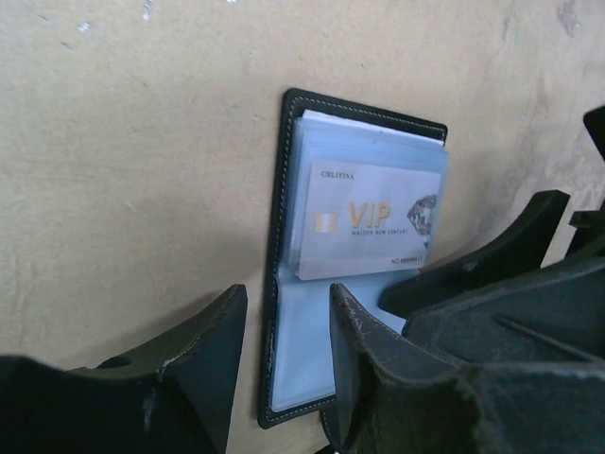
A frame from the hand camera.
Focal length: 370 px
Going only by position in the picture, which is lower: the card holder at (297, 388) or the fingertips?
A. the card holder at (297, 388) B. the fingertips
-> A.
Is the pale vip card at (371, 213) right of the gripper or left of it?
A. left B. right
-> B.
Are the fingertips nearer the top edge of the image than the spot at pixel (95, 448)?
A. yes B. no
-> A.
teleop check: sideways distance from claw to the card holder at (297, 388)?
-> Right 3 millimeters.
